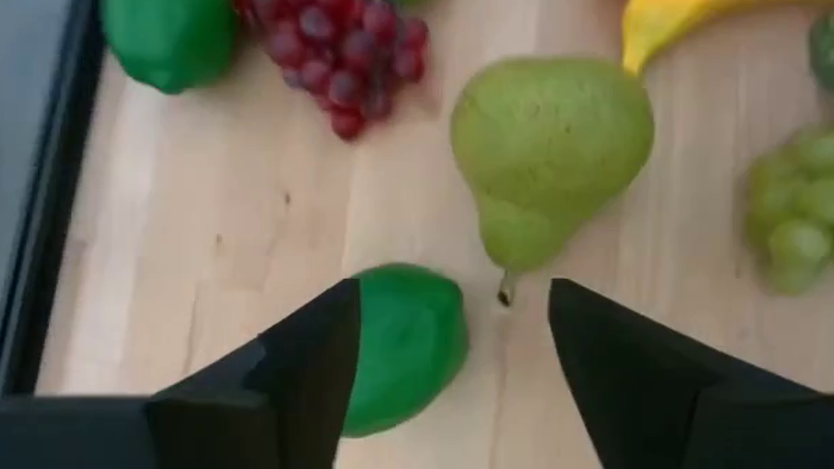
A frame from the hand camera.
Is the lime still farther away than 100 millimetres along the line the tool tip is pointing? Write 1 for yes and 0 for no.

0

Is the pear less than 40 millimetres from where the fingers end? Write 1 for yes and 0 for no.

0

For alignment with the lime, is a rightward move of the end effector required? Write 1 for yes and 0 for no.

0

